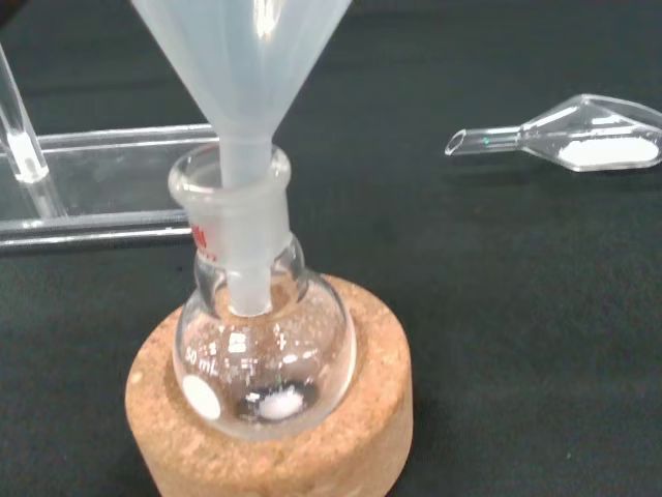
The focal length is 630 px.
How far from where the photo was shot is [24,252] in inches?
11.19

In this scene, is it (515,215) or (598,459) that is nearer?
(598,459)

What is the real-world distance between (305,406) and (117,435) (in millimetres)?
75

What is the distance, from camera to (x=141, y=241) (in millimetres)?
282

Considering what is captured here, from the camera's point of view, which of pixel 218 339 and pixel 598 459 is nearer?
pixel 218 339

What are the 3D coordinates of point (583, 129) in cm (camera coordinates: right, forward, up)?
(11.6, 29.6, 5.6)

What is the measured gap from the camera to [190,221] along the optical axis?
144 millimetres

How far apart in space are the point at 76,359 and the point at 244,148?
136 millimetres

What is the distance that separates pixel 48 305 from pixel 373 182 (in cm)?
15.4

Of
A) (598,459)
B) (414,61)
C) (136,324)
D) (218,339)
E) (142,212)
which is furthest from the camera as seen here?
(414,61)

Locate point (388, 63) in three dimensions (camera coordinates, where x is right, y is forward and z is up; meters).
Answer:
(0.038, 0.440, 0.129)

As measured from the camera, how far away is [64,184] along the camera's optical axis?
317mm

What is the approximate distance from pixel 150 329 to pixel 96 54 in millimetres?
351

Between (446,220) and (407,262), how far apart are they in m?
0.04

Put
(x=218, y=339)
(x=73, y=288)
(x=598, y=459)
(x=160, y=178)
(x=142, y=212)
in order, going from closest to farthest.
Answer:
1. (x=218, y=339)
2. (x=598, y=459)
3. (x=73, y=288)
4. (x=142, y=212)
5. (x=160, y=178)

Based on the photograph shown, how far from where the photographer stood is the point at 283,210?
146 millimetres

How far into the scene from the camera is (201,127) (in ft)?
1.17

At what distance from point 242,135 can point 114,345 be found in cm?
13.4

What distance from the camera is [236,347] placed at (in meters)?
0.15

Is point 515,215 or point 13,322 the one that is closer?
point 13,322

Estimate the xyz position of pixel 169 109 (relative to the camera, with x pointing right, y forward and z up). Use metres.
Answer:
(-0.105, 0.406, 0.090)

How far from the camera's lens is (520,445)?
0.18 metres

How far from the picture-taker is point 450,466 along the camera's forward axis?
7.01 inches
